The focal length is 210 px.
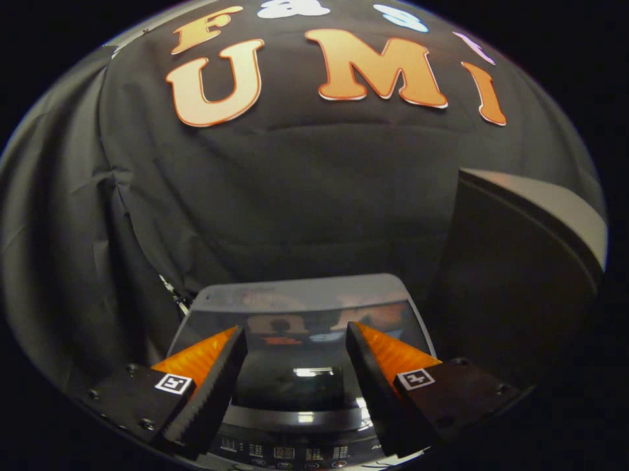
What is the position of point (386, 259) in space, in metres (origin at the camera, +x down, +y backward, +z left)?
(0.094, -0.726, -0.255)

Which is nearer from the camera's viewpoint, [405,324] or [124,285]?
[405,324]

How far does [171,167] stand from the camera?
576 mm

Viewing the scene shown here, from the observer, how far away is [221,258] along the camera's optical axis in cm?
77.4

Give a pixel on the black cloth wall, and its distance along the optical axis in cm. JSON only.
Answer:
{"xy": [290, 196], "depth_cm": 62.0}

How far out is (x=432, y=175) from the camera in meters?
0.552

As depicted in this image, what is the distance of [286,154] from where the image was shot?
549 millimetres

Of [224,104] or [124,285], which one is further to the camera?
[124,285]

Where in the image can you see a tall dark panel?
[513, 275]

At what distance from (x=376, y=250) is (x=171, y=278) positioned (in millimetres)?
786

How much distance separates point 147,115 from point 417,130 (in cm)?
87.4

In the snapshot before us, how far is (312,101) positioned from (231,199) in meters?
0.419

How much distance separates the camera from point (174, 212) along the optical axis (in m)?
0.666

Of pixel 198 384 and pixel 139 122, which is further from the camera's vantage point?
pixel 139 122

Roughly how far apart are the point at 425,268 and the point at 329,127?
651 mm

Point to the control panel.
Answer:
(290, 451)

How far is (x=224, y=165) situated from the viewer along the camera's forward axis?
1.883 feet

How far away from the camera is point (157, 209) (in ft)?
2.064

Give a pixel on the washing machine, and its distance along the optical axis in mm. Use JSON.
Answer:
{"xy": [300, 291], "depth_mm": 367}

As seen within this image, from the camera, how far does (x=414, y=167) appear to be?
0.547 metres

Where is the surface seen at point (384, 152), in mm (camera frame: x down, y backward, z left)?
(-264, -530, -196)
